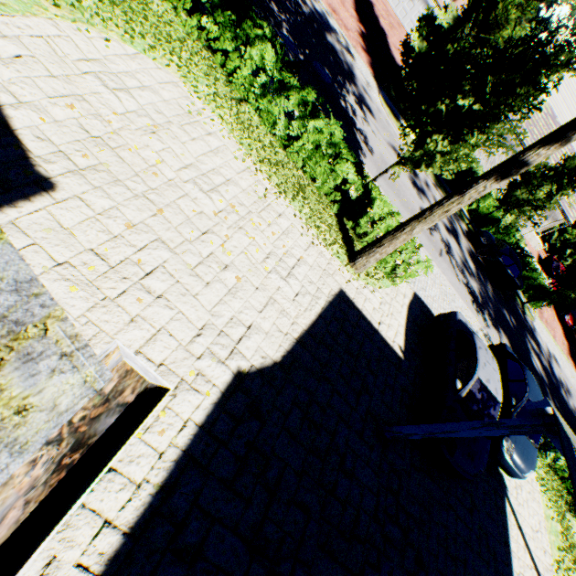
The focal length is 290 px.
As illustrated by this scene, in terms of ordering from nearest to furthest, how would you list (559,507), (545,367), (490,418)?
(490,418), (559,507), (545,367)

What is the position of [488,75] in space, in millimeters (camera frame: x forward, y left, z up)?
(8074, -5548, 5870)

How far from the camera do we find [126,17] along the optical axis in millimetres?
6658

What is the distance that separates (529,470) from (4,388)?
1325 centimetres

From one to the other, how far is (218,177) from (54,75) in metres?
3.11

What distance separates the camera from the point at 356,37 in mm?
21020

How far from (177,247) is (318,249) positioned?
4.01 metres

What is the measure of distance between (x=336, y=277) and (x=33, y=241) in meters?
6.33

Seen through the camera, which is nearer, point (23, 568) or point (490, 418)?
point (23, 568)

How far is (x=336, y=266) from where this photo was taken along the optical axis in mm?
8340

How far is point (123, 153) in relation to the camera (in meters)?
5.31

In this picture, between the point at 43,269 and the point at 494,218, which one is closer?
the point at 43,269

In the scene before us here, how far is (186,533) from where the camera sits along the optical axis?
12.3 ft

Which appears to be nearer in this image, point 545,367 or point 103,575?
point 103,575

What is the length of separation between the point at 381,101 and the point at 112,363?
74.5 ft

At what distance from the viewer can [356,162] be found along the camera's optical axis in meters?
9.21

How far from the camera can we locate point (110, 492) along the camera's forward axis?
3.43 meters

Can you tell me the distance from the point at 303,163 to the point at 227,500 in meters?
8.50

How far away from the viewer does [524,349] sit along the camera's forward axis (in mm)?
18351

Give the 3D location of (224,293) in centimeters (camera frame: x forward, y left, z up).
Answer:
(552, 119, -11)

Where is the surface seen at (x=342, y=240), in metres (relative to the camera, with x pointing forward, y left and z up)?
(9.02, -1.69, 1.48)

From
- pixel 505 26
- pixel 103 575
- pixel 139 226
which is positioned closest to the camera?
pixel 103 575

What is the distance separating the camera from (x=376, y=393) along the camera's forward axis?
7284 millimetres
